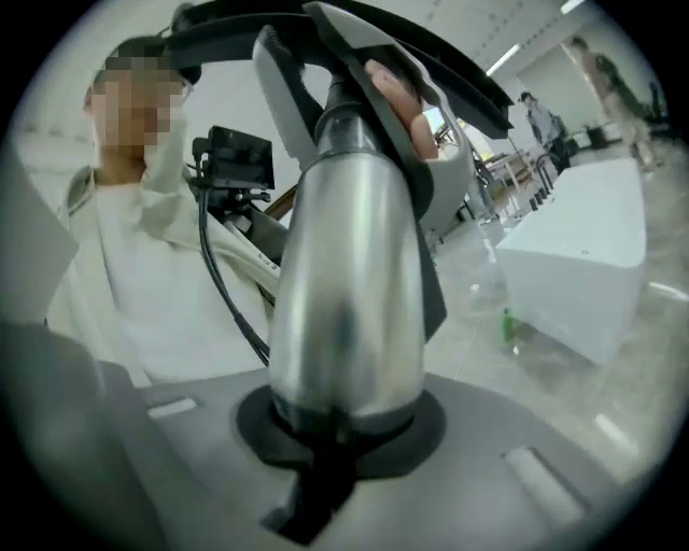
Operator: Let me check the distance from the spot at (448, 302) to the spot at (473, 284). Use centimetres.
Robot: ~32 cm
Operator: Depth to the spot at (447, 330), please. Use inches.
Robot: It's about 45 in away.
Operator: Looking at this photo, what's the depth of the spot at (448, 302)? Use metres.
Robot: The depth is 1.42 m.
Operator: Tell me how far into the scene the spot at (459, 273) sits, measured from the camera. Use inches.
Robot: Estimated at 66 in.
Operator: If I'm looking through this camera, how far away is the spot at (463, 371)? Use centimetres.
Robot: The camera is 78 cm from the spot at (463, 371).
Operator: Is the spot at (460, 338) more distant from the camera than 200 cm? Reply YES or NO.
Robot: NO
